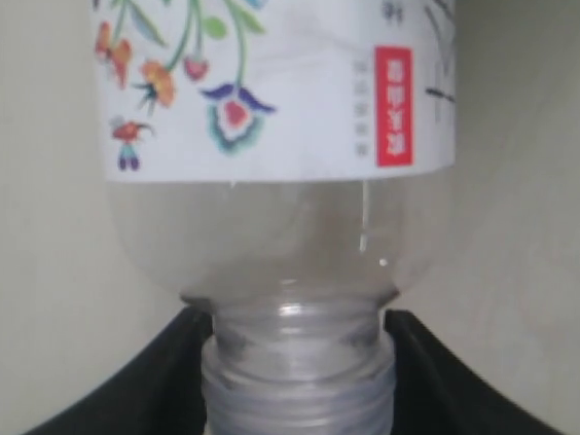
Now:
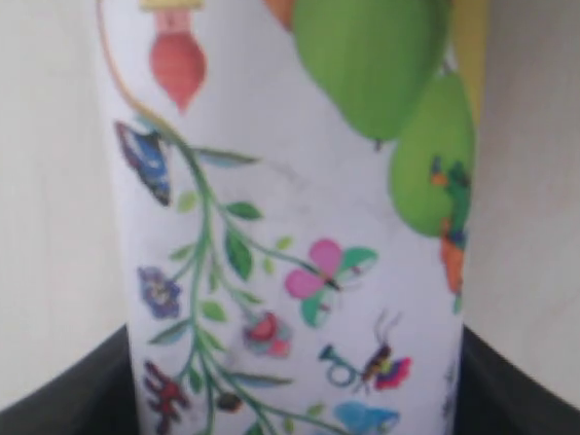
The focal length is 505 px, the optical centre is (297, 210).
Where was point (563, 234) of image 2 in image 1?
out of view
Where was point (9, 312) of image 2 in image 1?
[79, 150]
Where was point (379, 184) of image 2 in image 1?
out of view
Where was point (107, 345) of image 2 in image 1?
on the gripper
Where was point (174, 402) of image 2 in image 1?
moved
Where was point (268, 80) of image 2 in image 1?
out of view
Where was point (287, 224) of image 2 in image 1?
out of view
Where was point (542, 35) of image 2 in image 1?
out of view
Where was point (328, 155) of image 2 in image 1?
out of view
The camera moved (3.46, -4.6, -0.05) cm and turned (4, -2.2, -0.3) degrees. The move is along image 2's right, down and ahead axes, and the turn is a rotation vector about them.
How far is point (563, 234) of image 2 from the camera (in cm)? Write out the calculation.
In image 1: out of view, so can't triangulate
Depth ≈ 11.9 cm
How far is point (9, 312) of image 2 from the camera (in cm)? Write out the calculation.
In image 1: (79, 150)
Lens distortion: small
Without the rotation = (79, 150) rotated by (-4, 2.2, 0.3) degrees = (103, 185)
Shift in y = 185 - 312 = -127 px
Pixels from centre = 185 - 210 = -25 px
Depth = (focal length × move down - pixels from centre × move ahead) / shift = (505 × (-4.6) - (-25) × (-0.05)) / (-127) = (-2323 - 1.25) / (-127) = -2324.25 / (-127) = 18.3 cm
